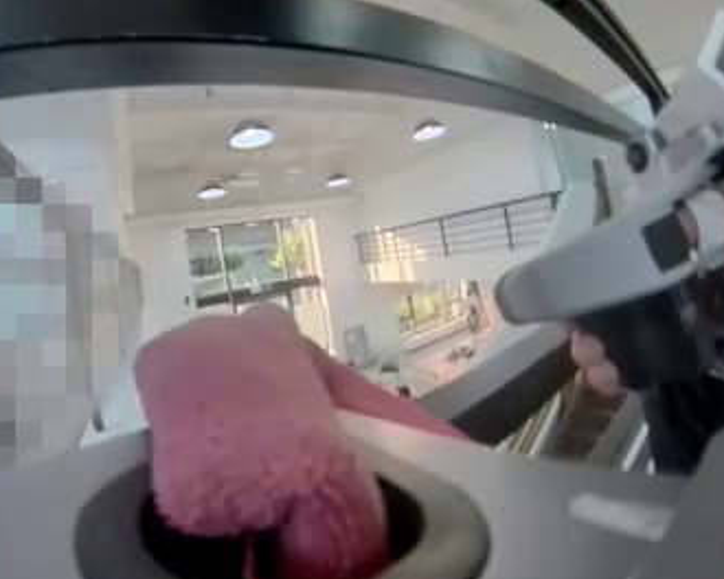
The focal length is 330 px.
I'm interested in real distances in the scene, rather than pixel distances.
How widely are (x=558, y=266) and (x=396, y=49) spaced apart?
0.352 feet

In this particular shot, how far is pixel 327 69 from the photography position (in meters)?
0.116

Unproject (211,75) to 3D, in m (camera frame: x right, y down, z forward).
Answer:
(-0.051, -0.079, 0.097)

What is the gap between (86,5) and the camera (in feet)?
0.168

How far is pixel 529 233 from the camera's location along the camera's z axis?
5573mm

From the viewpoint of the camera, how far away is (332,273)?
7441 millimetres

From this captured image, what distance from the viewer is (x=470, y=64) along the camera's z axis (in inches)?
5.97

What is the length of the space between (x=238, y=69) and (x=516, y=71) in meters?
0.174

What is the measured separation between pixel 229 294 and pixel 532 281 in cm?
720.5

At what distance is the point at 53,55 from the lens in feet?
0.175

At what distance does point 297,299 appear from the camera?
23.873 feet

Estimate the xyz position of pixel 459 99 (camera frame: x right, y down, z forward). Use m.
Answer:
(0.062, -0.107, 0.179)

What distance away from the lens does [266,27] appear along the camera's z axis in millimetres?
86

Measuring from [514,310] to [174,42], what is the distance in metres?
0.158

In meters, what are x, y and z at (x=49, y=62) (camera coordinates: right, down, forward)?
(-0.089, -0.068, 0.055)

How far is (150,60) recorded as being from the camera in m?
0.076
